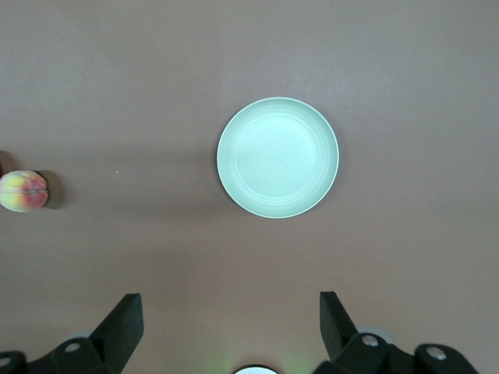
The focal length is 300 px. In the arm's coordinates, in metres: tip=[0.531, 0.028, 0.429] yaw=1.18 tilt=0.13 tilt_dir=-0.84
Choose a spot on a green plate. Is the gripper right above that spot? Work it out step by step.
Green plate: pixel (277, 155)
Spot straight below the gripper: (255, 169)
Error right in the image ≈ 0.041 m
Error up in the image ≈ 0.026 m
Image right, in the arm's axes = (cos(yaw), sin(yaw)) = (cos(1.18), sin(1.18)) = (0.381, 0.925)
Image up, in the arm's axes = (-sin(yaw), cos(yaw)) = (-0.925, 0.381)
Move = error right · image right + error up · image up = 0.041 · (0.381, 0.925) + 0.026 · (-0.925, 0.381) = (-0.008, 0.048) m
Goal = tip + move = (0.531, 0.028) + (-0.008, 0.048) = (0.523, 0.076) m
Length of the move = √((-0.008)² + 0.048²) = 0.049 m
Lined up (within 0.02 m)? 0.049 ≥ 0.02, so no
